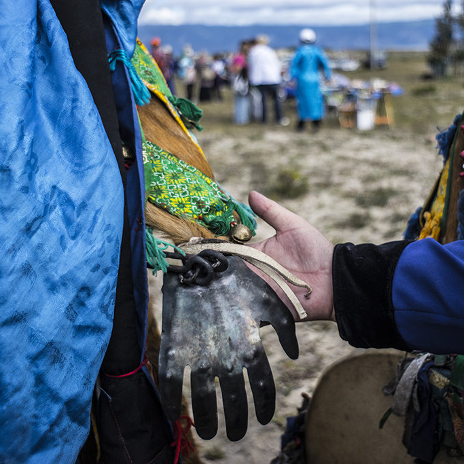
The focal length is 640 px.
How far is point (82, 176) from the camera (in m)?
0.580
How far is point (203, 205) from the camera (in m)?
0.736
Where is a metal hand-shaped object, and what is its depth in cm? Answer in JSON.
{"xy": [221, 347], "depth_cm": 63.9}
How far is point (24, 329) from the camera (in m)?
0.545
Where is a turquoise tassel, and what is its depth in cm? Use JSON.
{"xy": [132, 75], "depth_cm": 69.0}
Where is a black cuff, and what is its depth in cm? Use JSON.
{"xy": [365, 293], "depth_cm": 64.8}
